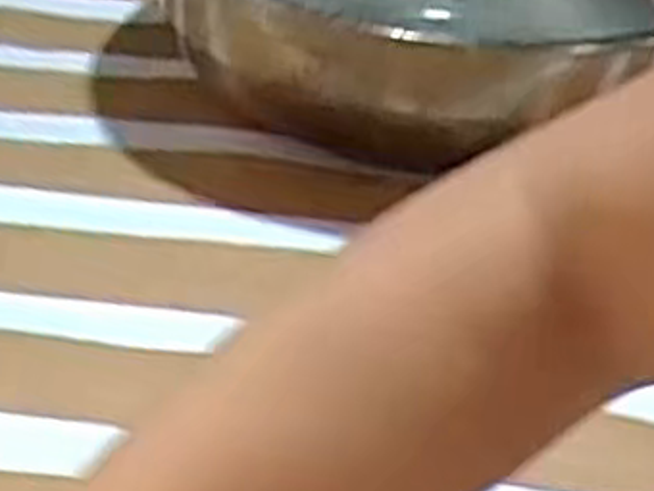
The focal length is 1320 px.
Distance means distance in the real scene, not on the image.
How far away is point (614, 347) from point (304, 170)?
1.360ft

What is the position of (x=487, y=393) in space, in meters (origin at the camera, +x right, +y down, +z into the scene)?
(0.038, 0.035, 0.308)

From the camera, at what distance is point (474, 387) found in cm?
30.7

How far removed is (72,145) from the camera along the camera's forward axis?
720 mm

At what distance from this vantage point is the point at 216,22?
0.684 metres

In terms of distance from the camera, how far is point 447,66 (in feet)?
2.072

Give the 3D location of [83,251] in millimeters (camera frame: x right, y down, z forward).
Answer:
(-119, 3, 657)

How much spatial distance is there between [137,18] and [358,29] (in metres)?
0.305

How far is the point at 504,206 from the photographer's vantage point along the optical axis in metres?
0.303

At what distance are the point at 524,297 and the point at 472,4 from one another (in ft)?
1.934

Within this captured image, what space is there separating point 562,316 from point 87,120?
1.600 feet

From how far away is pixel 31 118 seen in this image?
0.749m

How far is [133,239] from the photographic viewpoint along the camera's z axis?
0.653 m

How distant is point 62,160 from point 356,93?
163 millimetres

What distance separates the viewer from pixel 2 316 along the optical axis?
23.48 inches

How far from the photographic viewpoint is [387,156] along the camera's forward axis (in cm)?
69.6

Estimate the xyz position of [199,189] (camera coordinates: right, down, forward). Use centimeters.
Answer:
(-6.5, -2.9, 68.3)
